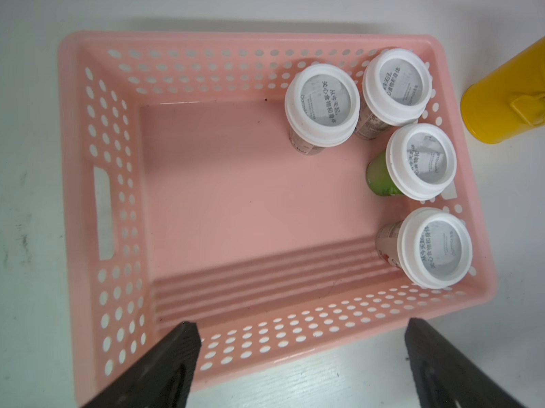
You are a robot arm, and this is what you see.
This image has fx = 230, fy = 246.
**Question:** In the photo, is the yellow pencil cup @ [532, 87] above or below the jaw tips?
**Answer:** Above.

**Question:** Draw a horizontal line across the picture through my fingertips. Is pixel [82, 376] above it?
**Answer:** No.

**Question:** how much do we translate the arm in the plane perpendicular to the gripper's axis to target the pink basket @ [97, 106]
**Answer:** 6.6 inches to the left and 2.7 inches up.

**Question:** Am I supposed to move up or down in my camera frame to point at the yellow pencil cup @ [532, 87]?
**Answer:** Up.

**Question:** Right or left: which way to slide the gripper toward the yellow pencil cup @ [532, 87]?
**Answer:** Right.

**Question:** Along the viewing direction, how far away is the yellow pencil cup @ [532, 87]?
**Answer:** Approximately 10.2 inches.

